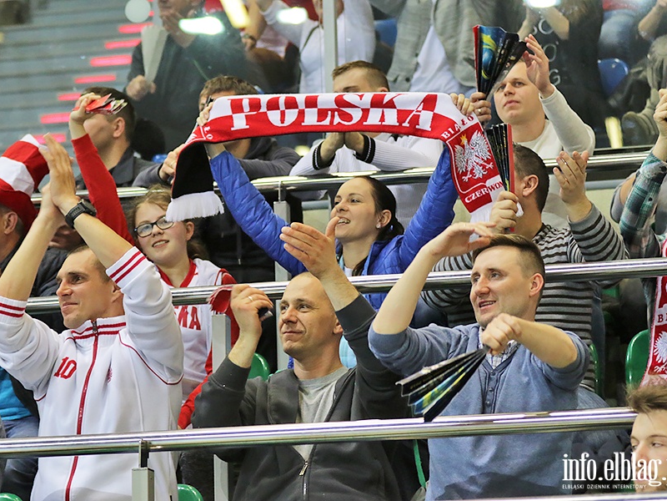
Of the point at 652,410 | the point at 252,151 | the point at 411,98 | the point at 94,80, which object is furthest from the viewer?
the point at 94,80

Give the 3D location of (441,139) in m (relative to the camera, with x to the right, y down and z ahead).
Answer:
(0.36, -0.37, 7.60)

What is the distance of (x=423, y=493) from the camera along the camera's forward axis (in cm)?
638

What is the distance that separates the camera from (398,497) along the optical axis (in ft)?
20.7

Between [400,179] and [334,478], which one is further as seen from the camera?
[400,179]

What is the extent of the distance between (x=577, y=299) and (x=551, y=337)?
173 centimetres

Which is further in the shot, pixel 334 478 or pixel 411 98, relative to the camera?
pixel 411 98

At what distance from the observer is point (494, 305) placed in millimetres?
5987

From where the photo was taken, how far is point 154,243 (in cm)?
837

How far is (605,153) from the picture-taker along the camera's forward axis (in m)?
9.80

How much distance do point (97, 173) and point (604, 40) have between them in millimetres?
3386

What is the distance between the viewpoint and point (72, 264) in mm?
7120

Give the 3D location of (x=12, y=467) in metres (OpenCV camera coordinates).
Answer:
(-1.06, 0.72, 7.56)

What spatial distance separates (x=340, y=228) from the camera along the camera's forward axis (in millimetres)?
8110

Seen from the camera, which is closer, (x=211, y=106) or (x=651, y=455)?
(x=651, y=455)

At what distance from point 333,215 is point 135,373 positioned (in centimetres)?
161

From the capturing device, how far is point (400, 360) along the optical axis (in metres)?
5.93

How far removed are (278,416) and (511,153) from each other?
1371mm

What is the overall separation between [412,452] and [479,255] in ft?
2.51

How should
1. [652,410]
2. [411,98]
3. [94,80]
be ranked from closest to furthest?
[652,410], [411,98], [94,80]

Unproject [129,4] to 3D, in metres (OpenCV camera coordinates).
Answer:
(-1.05, -1.26, 11.70)

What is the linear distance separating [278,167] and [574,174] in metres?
2.47

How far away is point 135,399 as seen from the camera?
6668mm
